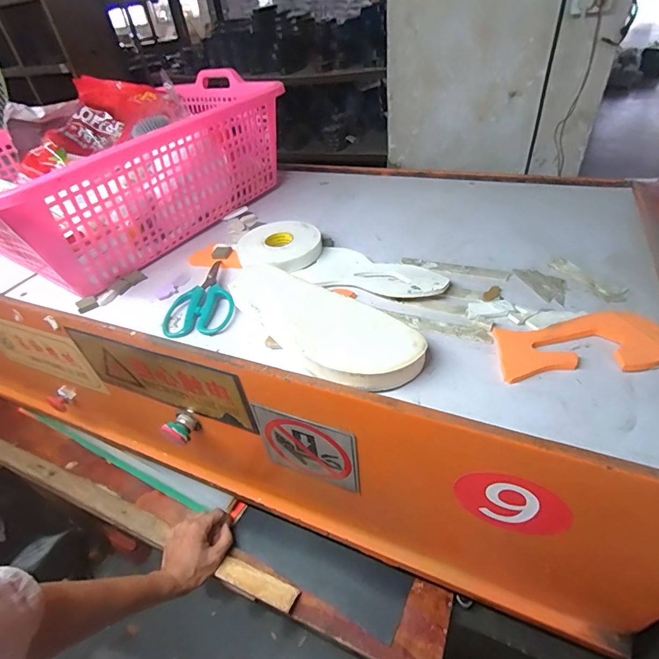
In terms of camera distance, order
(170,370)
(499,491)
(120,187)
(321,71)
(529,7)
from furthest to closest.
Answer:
(321,71) → (529,7) → (120,187) → (170,370) → (499,491)

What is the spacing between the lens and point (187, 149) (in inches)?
22.65

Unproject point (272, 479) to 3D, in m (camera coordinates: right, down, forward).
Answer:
(-0.101, 0.264, 0.693)

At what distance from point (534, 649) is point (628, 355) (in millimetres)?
428

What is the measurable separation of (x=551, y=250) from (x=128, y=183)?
22.26 inches

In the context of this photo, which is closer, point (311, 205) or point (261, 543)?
point (261, 543)

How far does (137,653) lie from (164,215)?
145.3 cm

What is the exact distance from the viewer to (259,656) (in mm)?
1275

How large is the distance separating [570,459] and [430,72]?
1294 mm

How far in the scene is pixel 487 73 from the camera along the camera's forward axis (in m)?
1.15

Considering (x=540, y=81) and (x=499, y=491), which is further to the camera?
(x=540, y=81)

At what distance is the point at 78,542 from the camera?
143.4cm

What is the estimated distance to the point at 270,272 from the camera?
503 millimetres

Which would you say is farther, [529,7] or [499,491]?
[529,7]

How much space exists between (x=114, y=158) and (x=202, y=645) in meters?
1.50

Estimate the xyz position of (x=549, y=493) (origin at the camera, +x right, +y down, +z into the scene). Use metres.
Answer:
(0.187, 0.139, 0.335)

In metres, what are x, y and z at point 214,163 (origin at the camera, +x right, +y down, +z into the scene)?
(-0.183, -0.265, 0.626)

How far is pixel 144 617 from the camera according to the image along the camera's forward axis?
4.391ft

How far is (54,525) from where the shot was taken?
4.543 feet

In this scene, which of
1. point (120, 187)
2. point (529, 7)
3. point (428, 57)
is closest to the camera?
point (120, 187)

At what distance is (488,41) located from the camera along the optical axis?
1107mm

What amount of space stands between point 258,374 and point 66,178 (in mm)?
318

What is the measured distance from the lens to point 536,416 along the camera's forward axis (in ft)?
1.11
